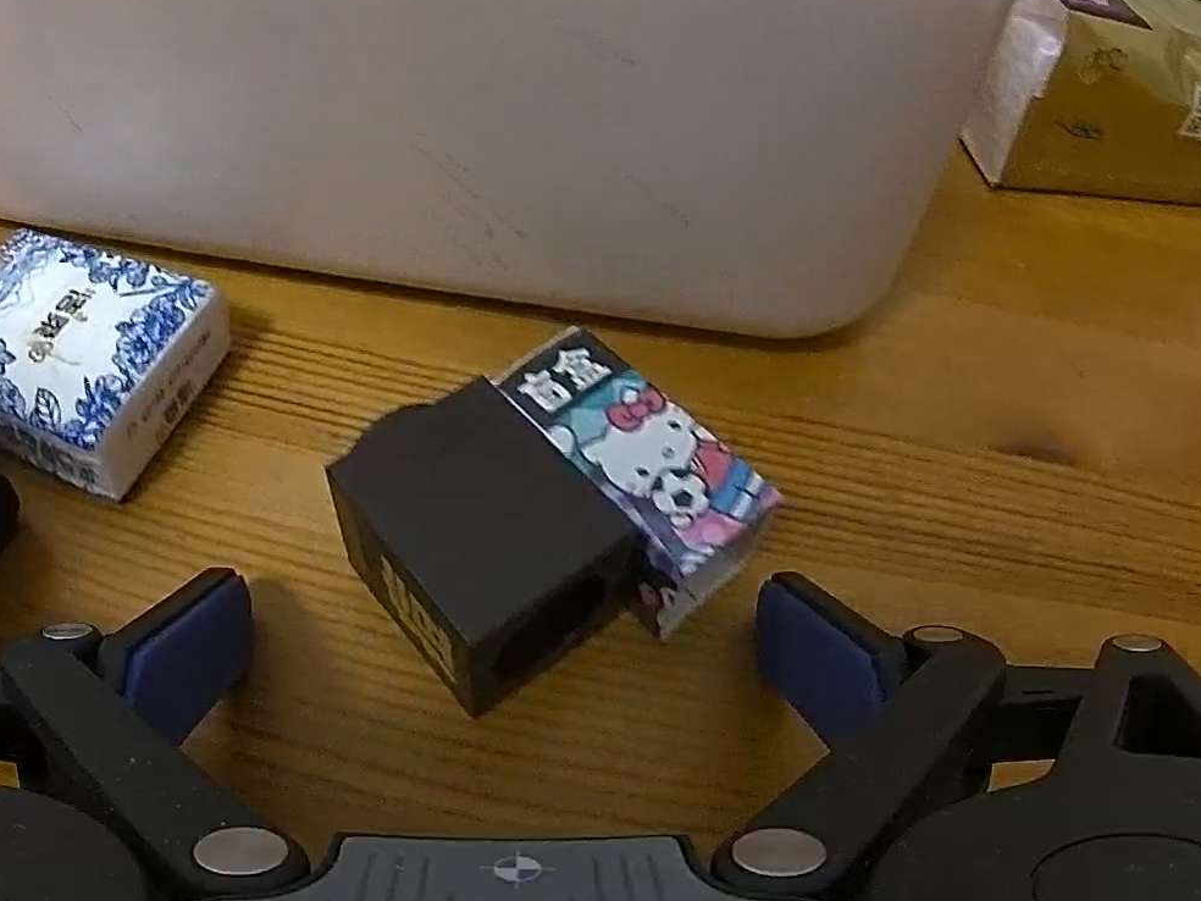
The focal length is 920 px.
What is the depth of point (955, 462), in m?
0.18
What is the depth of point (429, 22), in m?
0.14
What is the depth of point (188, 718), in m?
0.11
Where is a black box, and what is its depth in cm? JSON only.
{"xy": [472, 528], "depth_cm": 13.6}
